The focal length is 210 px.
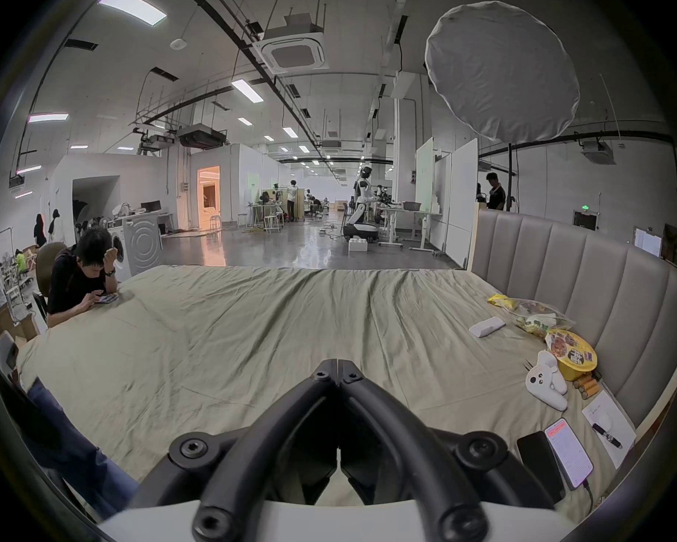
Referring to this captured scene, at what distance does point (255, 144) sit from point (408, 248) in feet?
22.287

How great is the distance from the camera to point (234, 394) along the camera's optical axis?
0.314 meters

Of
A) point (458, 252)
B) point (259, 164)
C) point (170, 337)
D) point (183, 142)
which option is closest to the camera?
point (170, 337)

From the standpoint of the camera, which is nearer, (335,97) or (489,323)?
(489,323)

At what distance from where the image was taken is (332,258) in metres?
3.215

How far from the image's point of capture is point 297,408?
6.6cm

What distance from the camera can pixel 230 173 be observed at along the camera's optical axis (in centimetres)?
598.2

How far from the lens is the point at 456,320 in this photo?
570mm

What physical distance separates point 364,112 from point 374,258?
597.7 cm

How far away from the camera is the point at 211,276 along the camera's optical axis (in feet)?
2.909

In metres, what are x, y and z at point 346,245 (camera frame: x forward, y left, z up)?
(3.977, -0.162, 0.479)

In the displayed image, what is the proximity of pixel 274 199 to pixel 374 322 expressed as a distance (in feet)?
21.062

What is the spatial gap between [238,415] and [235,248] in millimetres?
4207

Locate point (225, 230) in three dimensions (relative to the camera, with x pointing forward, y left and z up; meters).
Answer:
(5.886, 3.547, 1.288)

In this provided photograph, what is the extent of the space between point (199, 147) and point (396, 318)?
8086 millimetres

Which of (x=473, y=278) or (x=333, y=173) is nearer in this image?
(x=473, y=278)

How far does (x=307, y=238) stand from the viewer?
4685mm

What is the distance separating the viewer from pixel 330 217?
21.799 ft

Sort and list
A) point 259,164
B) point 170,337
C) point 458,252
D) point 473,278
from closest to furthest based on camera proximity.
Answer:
point 170,337 < point 473,278 < point 458,252 < point 259,164

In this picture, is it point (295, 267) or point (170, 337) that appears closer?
point (170, 337)

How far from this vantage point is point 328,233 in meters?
5.134

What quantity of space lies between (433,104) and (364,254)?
5.782 m

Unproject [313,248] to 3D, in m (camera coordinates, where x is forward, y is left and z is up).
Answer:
(3.816, 0.467, 0.414)
